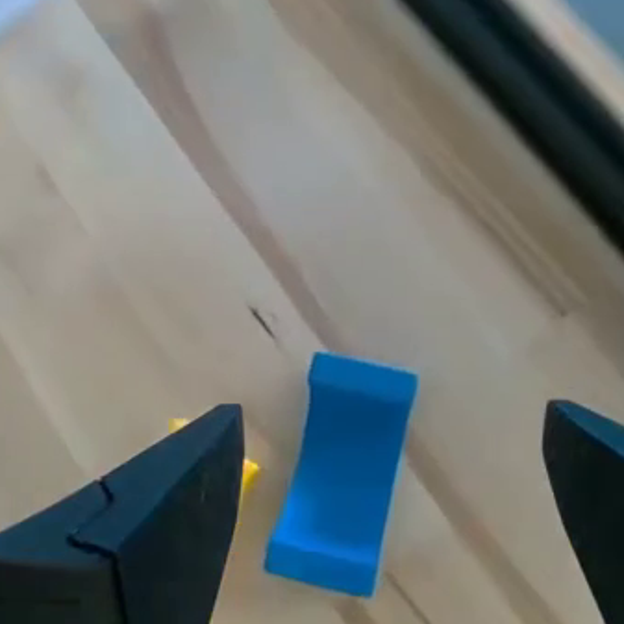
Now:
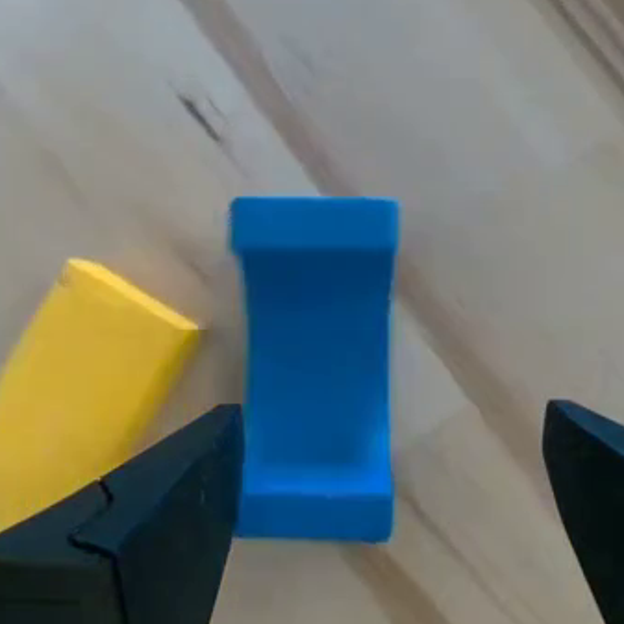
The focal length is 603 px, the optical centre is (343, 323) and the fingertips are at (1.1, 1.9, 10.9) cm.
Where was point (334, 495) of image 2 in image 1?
[337, 556]
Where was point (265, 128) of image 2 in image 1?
[306, 330]
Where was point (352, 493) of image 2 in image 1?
[350, 559]
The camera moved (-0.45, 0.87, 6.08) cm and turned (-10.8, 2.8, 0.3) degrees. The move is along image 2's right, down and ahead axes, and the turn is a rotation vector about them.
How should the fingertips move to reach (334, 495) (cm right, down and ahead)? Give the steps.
Match in image 1: (337, 556)
Lens distortion: too large to triangulate
Estimated depth ≈ 11.1 cm
Right of the camera = (x - centre x) × depth / focal length = (334 - 343) × 11.1 / 603 = -0.2 cm
Down from the camera = (y - centre y) × depth / focal length = (495 - 323) × 11.1 / 603 = 3.2 cm
From the fingertips = (right, down, depth) - fingertips = (-0.2, 3.2, 11.1) - (1.1, 1.9, 10.9) = (-1.3, 1.3, 0.2) cm
Between the fingers? maybe
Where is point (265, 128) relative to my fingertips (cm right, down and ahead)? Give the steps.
Match in image 1: (306, 330)
Lens distortion: small
Without the rotation = (306, 330) rotated by (10.8, -2.8, -0.3) degrees = (275, 215)
Shift in y = 215 - 128 = 87 px
Pixels from centre = 215 - 323 = -108 px
Depth = (focal length × move down - pixels from centre × move ahead) / shift = (603 × 0.87 - (-108) × 6.08) / 87 = (524.61 - (-656.64)) / 87 = 1181.25 / 87 = 13.6 cm
Right of the camera = (x - centre x) × depth / focal length = (265 - 343) × 13.6 / 603 = -1.8 cm
Down from the camera = (y - centre y) × depth / focal length = (128 - 323) × 13.6 / 603 = -4.4 cm
From the fingertips = (right, down, depth) - fingertips = (-1.8, -4.4, 13.6) - (1.1, 1.9, 10.9) = (-2.9, -6.3, 2.7) cm
Between the fingers? no
